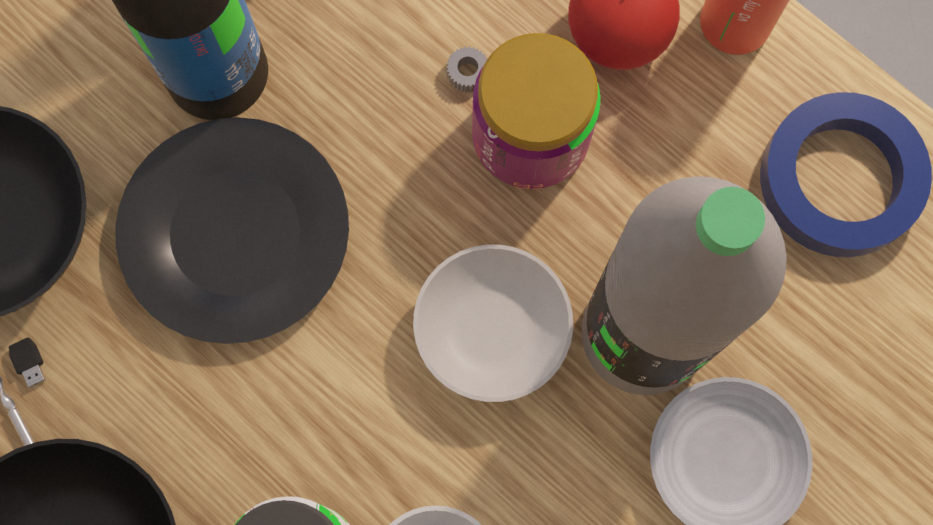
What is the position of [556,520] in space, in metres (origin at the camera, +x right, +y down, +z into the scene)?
(0.061, 0.176, 0.887)

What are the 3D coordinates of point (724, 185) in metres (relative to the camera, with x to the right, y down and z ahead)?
(0.135, -0.040, 0.682)

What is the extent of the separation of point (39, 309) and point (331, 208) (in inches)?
8.55

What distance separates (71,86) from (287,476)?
329mm

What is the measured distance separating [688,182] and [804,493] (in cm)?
28.9

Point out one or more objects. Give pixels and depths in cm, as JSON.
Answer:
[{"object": "bottle", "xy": [682, 284], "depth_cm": 65.5}, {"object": "plug", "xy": [27, 361], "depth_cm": 90.3}]

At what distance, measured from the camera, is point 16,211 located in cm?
93.1

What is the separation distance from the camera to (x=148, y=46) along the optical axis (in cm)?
82.9

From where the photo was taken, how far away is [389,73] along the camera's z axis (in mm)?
960

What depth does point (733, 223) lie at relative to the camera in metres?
0.61

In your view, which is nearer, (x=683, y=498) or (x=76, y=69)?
(x=683, y=498)

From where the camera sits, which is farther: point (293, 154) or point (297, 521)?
point (293, 154)

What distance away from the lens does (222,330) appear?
902 millimetres

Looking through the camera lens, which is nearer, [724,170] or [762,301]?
[762,301]

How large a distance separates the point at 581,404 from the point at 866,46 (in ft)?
3.17

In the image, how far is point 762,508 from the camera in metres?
0.88

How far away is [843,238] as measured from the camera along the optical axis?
90.8 cm

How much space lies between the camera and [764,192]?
93.5 cm
